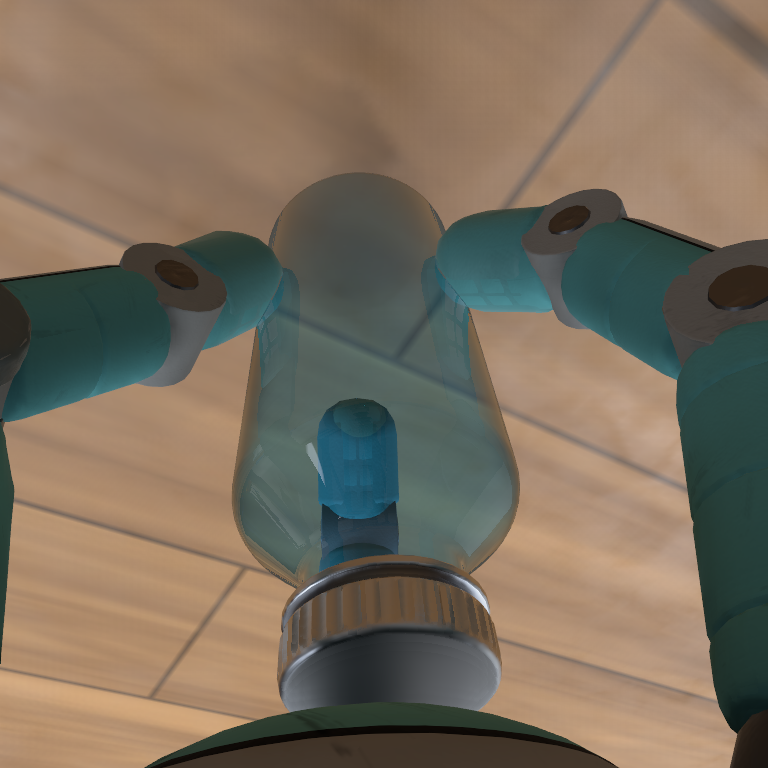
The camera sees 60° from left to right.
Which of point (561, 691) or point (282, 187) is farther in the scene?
point (561, 691)

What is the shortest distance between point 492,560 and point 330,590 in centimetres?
22.5

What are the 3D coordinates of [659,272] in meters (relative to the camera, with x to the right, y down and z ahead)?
(0.043, -0.017, 0.104)

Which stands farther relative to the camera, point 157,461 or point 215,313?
point 157,461

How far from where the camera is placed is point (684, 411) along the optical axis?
9.2cm

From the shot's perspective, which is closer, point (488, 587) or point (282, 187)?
point (282, 187)

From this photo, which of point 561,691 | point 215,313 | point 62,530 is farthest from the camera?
point 561,691

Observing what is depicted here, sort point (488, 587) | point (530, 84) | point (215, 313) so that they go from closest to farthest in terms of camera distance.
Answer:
point (215, 313), point (530, 84), point (488, 587)

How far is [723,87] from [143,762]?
45.9 centimetres

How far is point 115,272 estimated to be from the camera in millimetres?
114

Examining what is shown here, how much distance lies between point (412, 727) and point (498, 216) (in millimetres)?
121

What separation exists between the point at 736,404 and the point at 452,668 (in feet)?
0.17

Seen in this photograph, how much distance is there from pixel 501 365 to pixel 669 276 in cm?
13.1

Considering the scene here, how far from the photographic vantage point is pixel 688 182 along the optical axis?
194 millimetres

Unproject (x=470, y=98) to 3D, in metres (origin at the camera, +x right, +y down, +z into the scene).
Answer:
(0.023, -0.075, 0.177)

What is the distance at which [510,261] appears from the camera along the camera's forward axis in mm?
134

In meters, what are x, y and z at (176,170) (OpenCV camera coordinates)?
(-0.057, -0.059, 0.184)

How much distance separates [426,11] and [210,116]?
0.200ft

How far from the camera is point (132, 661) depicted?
0.34 metres

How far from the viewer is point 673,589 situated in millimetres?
326

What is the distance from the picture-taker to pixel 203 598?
0.31 metres

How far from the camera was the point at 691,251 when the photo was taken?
0.10 meters

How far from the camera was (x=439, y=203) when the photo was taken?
0.638 feet
